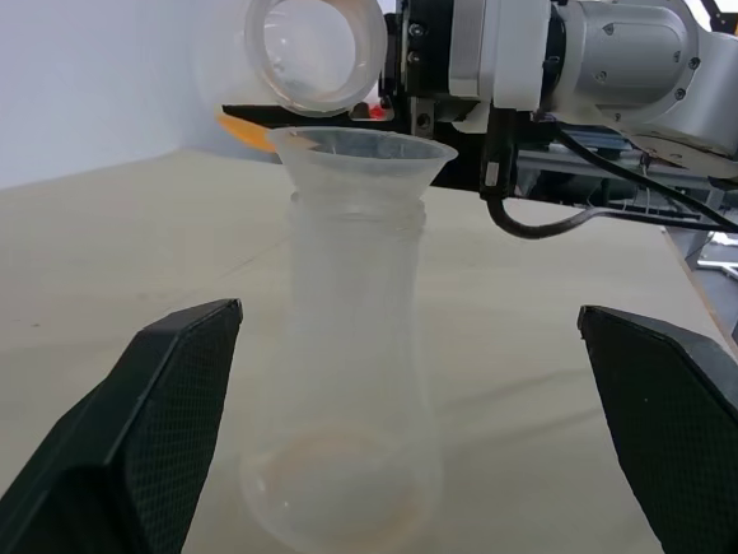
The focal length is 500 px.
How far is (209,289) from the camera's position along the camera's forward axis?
39.5 cm

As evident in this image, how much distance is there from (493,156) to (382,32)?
0.224 feet

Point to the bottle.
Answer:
[345, 403]

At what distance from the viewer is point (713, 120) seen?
230 millimetres

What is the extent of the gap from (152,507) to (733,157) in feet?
0.961

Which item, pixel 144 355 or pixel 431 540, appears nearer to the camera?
pixel 144 355

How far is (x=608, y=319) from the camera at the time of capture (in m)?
0.090

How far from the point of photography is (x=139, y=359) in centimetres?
6.9

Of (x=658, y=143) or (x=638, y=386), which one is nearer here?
(x=638, y=386)

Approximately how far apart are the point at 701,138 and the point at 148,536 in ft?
0.890

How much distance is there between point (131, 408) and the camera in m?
0.061

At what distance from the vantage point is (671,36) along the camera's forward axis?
0.711ft

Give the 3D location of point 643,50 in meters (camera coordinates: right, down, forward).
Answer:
(0.120, -0.099, 0.216)

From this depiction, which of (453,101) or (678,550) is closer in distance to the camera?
(678,550)

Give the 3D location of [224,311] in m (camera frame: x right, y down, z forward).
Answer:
(-0.026, 0.006, 0.092)

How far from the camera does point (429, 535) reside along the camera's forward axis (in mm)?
203

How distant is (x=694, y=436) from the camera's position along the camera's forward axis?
0.065 m

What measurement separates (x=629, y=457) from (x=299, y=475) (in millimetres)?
171
